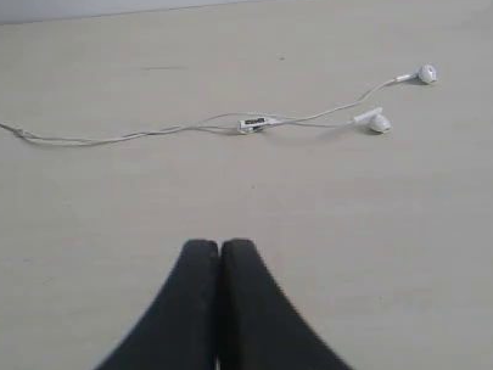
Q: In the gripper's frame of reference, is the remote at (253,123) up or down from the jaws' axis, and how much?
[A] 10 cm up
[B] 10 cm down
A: [B]
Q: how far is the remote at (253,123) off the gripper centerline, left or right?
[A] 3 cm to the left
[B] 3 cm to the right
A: [B]
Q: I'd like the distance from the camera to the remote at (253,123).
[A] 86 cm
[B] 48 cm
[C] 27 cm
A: [B]
